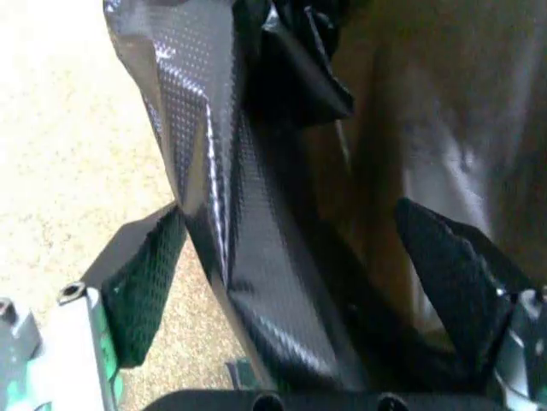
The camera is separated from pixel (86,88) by 12.5 in.
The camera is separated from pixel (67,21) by 12.8 in.
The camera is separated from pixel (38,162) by 11.4 in.
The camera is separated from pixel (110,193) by 12.1 in.
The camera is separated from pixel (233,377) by 12.1 in.
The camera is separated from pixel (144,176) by 12.7 in.
